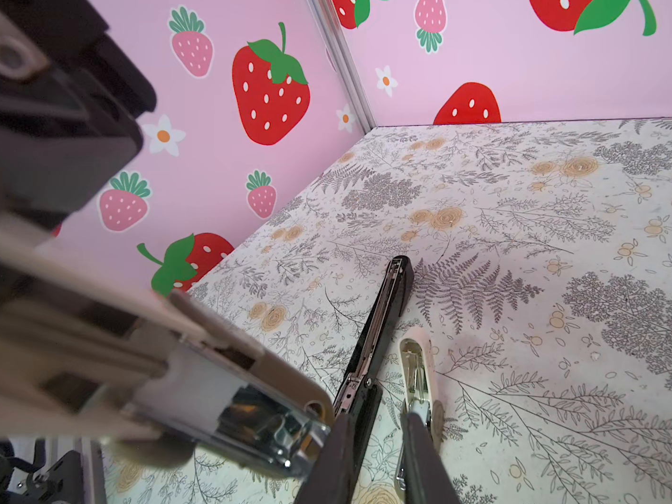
Who's farther from the camera here, point [475, 86] or point [257, 87]?

point [257, 87]

How far is point [315, 129] from point [475, 86], in cm? Number only.

36.3

Let me check the distance from point [333, 185] to point [257, 87]. (Unit: cm) Number only.

23.9

